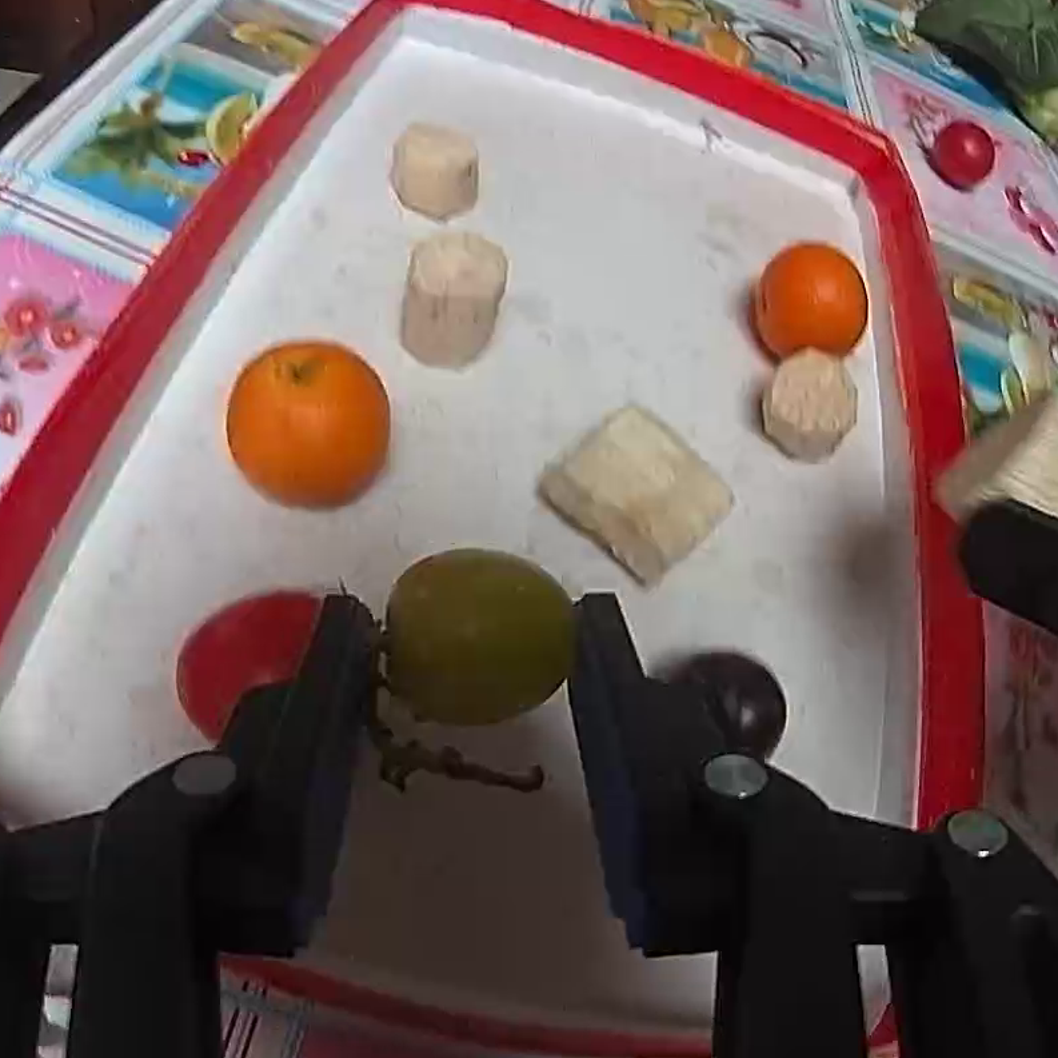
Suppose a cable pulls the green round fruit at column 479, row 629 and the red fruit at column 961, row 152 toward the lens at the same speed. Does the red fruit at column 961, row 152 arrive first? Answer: No.
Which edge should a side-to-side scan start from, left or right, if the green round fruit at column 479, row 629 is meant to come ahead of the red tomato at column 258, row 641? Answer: Right.
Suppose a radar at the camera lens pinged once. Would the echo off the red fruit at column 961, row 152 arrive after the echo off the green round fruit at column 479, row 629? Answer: Yes.
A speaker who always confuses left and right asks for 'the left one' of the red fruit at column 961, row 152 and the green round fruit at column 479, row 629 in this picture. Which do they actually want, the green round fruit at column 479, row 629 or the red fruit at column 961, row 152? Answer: The red fruit.
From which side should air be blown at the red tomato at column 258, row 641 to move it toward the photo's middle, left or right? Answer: Left.
